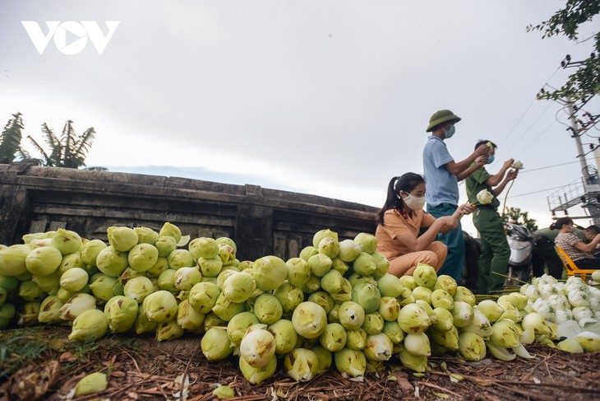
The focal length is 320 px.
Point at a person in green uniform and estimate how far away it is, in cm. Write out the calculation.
Pixel: (490, 222)
Opposite edges: (486, 140), (490, 291)
Size in pixels = √((490 − 486)² + (291 − 140)²) = 151 px
Real size ≈ 156.8 cm
Distance from the camera = focal length × real size ÷ size in pixels = 320 × 156.8 ÷ 151 = 332.3 cm
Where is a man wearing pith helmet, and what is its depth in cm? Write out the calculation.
Pixel: (448, 183)
Opposite edges: (443, 110), (458, 282)
Size in pixels = √((458 − 443)² + (282 − 110)²) = 173 px
Real size ≈ 166.0 cm
Distance from the camera = focal length × real size ÷ size in pixels = 320 × 166.0 ÷ 173 = 307.1 cm
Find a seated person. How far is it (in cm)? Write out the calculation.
Pixel: (410, 226)
Opposite edges: (408, 173), (412, 273)
Size in pixels = √((412 − 408)² + (273 − 173)²) = 100 px
Real size ≈ 82.4 cm
Distance from the camera = focal length × real size ÷ size in pixels = 320 × 82.4 ÷ 100 = 263.7 cm
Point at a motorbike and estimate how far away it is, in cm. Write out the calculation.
Pixel: (519, 254)
Opposite edges: (518, 224), (519, 284)
Size in pixels = √((519 − 518)² + (284 − 224)²) = 60 px
Real size ≈ 88.0 cm
Distance from the camera = focal length × real size ÷ size in pixels = 320 × 88.0 ÷ 60 = 469.3 cm
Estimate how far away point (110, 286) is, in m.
1.70
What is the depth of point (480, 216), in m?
3.35
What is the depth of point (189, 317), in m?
1.58
